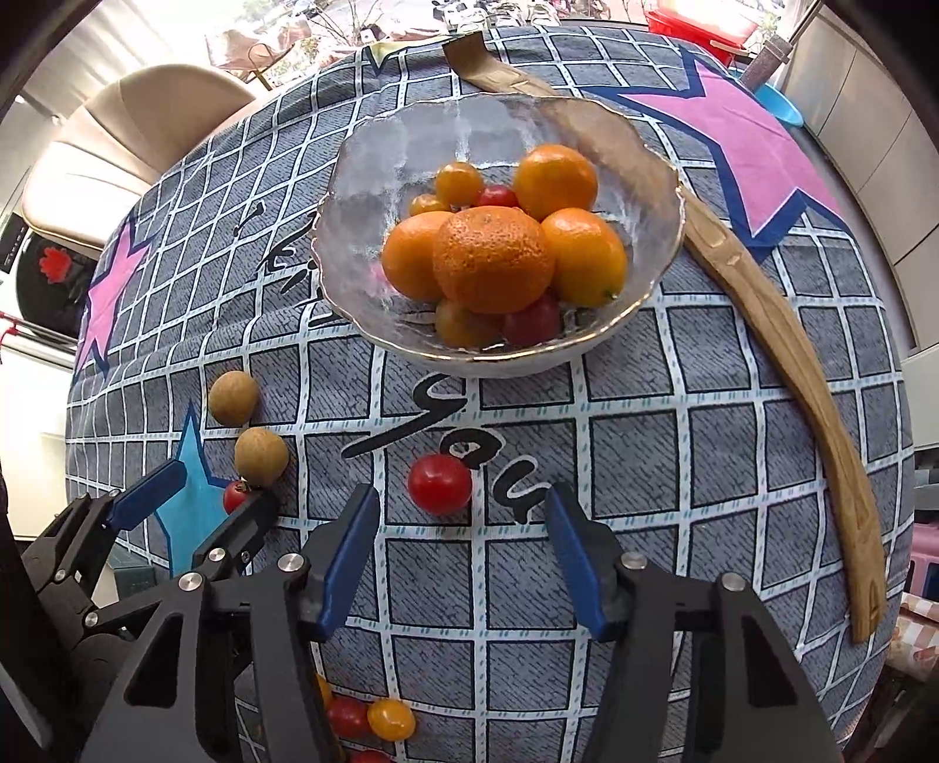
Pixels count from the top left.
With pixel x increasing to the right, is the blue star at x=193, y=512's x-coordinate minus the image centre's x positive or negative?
negative

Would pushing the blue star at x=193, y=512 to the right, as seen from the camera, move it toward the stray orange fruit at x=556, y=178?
yes

